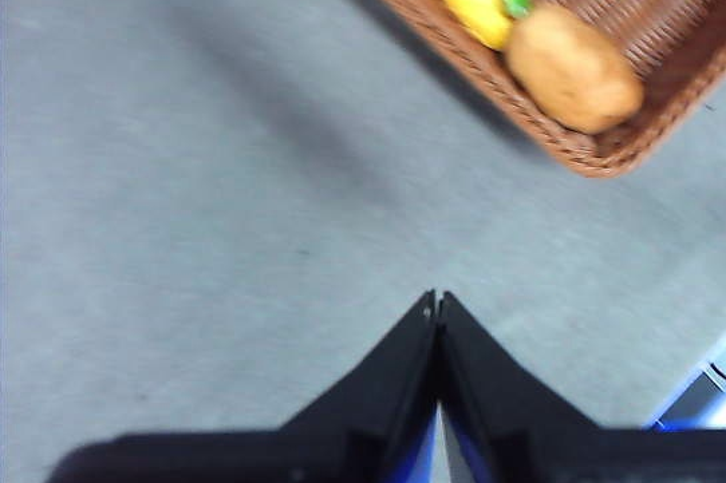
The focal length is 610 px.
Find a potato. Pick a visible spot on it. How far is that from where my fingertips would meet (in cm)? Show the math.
Where the fingertips would meet: at (437, 312), depth ≈ 13.3 cm
Potato: at (575, 74), depth ≈ 41.4 cm
Ahead = object depth - fingertip depth = 41.4 - 13.3 = 28.1 cm
Right of the fingertips ≈ 9.4 cm
Down from the fingertips ≈ -10.6 cm
Straight-line distance = √(ahead² + right² + down²) = √(28.1² + 9.4² + (-10.6)²) = 31.5 cm
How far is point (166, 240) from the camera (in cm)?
45.4
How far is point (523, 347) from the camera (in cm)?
43.9
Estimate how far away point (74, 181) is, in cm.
46.6
